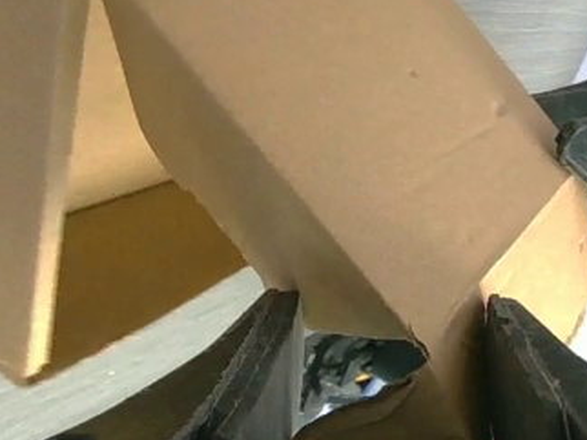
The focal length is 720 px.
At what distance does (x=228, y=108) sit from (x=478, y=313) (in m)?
0.065

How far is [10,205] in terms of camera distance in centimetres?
17.3

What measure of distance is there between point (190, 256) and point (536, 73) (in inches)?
17.16

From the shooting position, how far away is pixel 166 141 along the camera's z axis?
0.161 metres

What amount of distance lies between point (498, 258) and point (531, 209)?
0.033 metres

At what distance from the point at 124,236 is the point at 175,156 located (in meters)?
0.106

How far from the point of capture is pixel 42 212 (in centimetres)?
16.8

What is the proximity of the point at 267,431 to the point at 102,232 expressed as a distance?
0.561 feet

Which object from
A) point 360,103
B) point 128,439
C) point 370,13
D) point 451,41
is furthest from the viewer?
point 451,41

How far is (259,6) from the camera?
6.71 inches

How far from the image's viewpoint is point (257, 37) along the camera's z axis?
0.532 feet

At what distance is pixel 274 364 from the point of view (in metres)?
0.103

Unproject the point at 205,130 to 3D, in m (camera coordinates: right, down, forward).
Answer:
(-0.017, -0.018, 0.149)

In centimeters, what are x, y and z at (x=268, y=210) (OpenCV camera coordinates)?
(-0.4, -0.2, 14.5)

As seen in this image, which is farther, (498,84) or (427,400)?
(498,84)

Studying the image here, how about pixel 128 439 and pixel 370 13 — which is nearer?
pixel 128 439

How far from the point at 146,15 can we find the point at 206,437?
9.5 centimetres

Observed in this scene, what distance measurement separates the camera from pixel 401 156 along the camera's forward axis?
169mm

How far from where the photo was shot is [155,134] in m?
0.163

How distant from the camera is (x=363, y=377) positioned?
1.917ft

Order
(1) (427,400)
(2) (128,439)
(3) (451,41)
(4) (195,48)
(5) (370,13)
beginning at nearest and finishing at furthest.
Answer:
(2) (128,439) → (1) (427,400) → (4) (195,48) → (5) (370,13) → (3) (451,41)

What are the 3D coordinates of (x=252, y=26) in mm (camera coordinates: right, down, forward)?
(-9, -43, 164)

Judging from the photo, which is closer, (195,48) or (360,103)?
(195,48)
